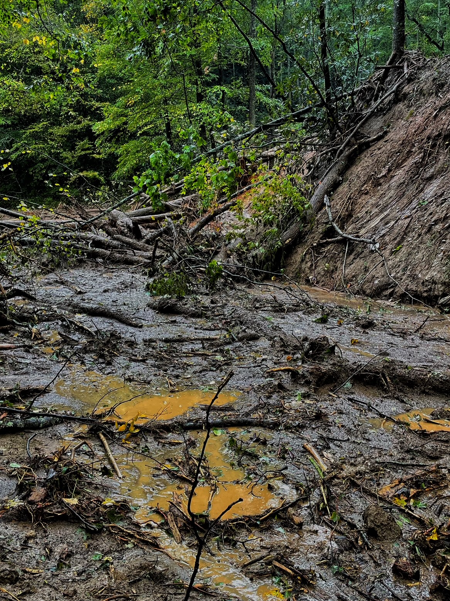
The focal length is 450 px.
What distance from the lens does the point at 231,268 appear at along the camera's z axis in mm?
9823

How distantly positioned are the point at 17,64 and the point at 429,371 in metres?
27.4

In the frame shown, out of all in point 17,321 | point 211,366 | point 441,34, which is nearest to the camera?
point 211,366

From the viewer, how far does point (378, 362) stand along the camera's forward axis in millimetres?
4586

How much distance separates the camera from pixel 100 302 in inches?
293

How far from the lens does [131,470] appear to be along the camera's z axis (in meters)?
2.98

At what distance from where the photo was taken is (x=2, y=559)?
206cm

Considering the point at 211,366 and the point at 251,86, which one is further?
the point at 251,86

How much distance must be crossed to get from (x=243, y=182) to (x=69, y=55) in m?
7.06

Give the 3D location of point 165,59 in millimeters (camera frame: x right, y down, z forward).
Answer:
(-856, -3476, 6335)

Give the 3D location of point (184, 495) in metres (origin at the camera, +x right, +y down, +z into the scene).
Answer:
(-0.24, 1.15, 2.74)

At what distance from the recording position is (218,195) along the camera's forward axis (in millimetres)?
12287

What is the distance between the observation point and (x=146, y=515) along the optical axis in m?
2.54

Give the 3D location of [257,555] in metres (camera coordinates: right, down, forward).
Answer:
(0.16, 1.23, 2.26)

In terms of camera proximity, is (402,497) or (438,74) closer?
(402,497)

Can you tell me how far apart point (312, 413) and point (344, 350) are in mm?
1650

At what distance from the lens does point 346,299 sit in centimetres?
800

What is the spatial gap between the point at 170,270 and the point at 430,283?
438 centimetres

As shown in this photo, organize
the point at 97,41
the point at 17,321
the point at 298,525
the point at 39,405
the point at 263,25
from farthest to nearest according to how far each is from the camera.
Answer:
1. the point at 97,41
2. the point at 263,25
3. the point at 17,321
4. the point at 39,405
5. the point at 298,525

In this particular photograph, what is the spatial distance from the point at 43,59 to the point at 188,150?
10.4 meters

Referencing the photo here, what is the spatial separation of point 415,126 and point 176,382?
7.72 meters

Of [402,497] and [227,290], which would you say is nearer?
[402,497]

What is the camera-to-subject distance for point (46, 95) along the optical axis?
22.8ft
